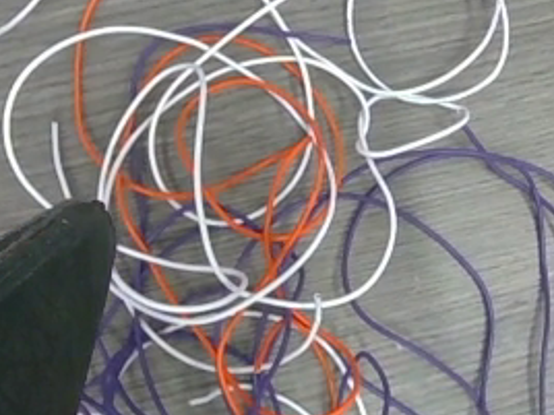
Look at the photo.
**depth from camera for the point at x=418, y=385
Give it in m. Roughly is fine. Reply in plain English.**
The point at x=418, y=385 is at a depth of 0.29 m.

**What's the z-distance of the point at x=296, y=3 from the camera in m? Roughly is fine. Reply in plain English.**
From the viewpoint of this photo, the point at x=296, y=3 is 0.28 m away.

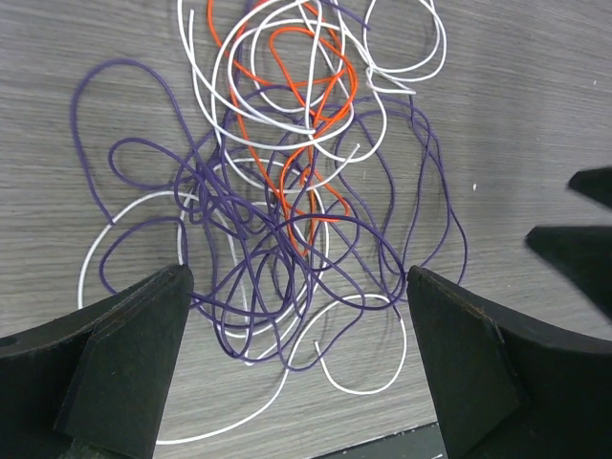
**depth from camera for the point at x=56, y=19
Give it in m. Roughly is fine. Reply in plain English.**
The point at x=56, y=19 is at a depth of 0.17 m.

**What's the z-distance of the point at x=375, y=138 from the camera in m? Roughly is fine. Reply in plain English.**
From the viewpoint of this photo, the point at x=375, y=138 is 0.25 m away.

